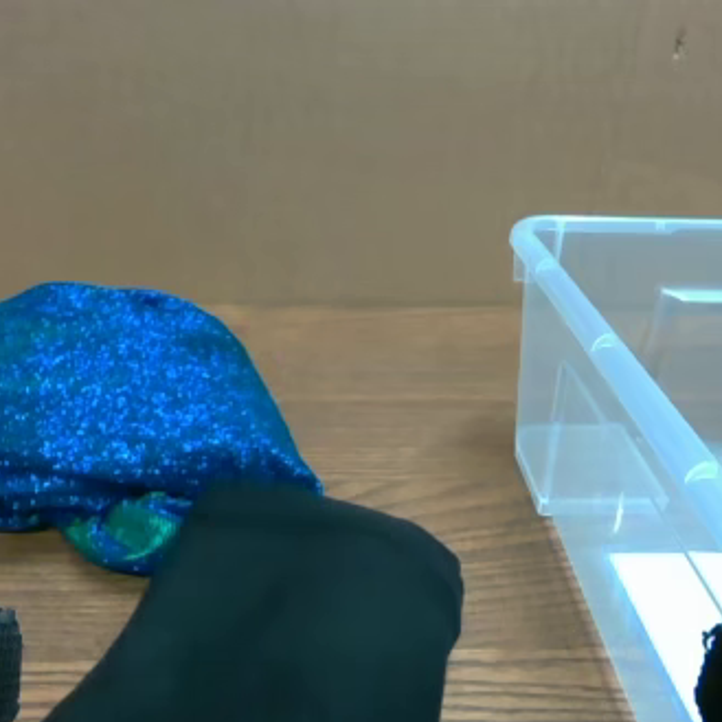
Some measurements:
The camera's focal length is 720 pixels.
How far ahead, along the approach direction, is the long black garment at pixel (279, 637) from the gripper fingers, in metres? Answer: 0.113 meters more.
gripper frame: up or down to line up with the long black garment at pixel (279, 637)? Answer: In the tool frame, the vertical direction toward the long black garment at pixel (279, 637) is down.
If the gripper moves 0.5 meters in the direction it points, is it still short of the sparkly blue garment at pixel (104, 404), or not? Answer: nope
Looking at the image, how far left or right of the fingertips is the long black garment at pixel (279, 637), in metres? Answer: Roughly 0.026 meters left for the long black garment at pixel (279, 637).
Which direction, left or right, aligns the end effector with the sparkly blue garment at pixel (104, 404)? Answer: Should be left.
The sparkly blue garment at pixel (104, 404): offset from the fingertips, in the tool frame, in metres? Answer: The hand-frame displacement from the fingertips to the sparkly blue garment at pixel (104, 404) is 0.126 meters left, 0.087 meters down and 0.244 meters forward.
